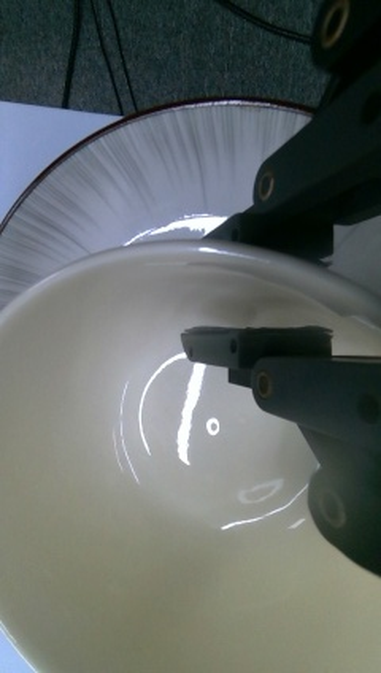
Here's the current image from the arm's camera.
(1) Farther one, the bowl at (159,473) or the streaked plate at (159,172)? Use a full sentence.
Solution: Between the streaked plate at (159,172) and the bowl at (159,473), the one that lies farther from the camera is the bowl.
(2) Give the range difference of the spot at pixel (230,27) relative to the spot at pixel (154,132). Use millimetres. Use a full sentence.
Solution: The offset in depth of the spot at pixel (230,27) relative to the spot at pixel (154,132) is 672 mm.
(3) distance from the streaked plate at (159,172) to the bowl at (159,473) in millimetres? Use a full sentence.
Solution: The real-world distance between the streaked plate at (159,172) and the bowl at (159,473) is approximately 124 mm.
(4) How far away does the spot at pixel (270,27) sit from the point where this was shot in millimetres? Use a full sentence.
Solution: The spot at pixel (270,27) sits 759 mm from the camera.
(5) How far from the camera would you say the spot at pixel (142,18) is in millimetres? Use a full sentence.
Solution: The range from the camera to the spot at pixel (142,18) is 811 mm.
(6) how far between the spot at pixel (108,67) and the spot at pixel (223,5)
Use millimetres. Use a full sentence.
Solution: The direct distance between the spot at pixel (108,67) and the spot at pixel (223,5) works out to 296 mm.
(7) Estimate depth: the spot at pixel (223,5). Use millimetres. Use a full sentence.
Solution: In this image, the depth of the spot at pixel (223,5) is roughly 771 mm.
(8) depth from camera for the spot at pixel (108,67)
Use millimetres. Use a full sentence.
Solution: The camera sees the spot at pixel (108,67) at a depth of 843 mm.
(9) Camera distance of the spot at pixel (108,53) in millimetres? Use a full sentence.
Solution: The spot at pixel (108,53) is at a depth of 841 mm.
